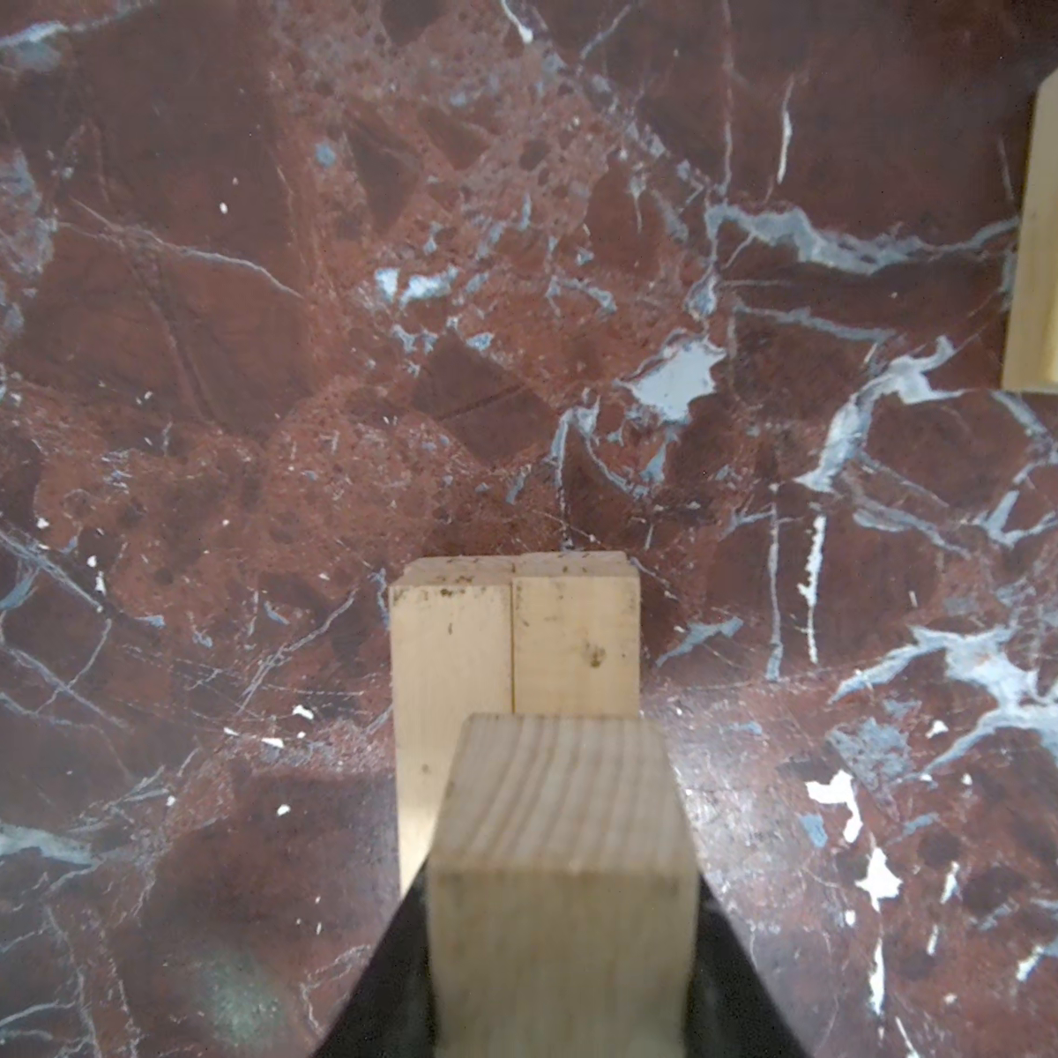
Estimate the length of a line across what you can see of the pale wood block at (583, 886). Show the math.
True size ≈ 2.9 cm
Edges: (427, 886), (697, 886)
Apparent size = 697 − 427 = 270 px
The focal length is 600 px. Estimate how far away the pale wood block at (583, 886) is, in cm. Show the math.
Depth = focal length × true size / apparent size = 600 × 2.9 / 270 = 6.4 cm
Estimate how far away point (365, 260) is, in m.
0.141
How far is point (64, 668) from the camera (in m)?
0.157
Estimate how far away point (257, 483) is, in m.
0.148
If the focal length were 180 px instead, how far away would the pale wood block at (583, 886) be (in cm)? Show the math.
Depth = focal length × true size / apparent size = 180 × 2.9 / 270 = 1.9 cm
